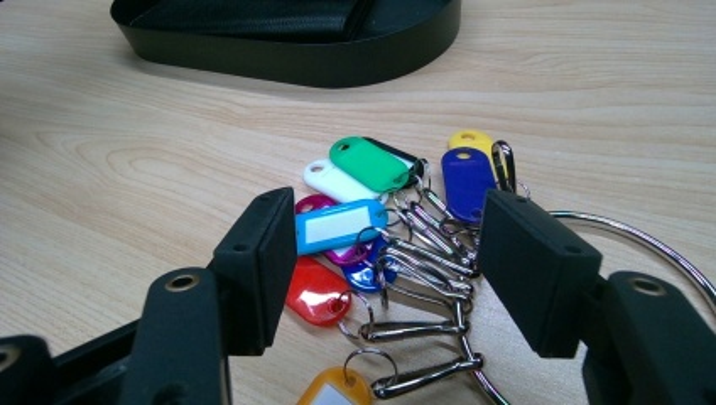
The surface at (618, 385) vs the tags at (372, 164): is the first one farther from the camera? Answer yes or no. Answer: No.
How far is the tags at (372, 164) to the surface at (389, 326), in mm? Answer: Approximately 78 millimetres.
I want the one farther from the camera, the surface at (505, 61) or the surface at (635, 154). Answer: The surface at (505, 61).
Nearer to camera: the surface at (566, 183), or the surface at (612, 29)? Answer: The surface at (566, 183).
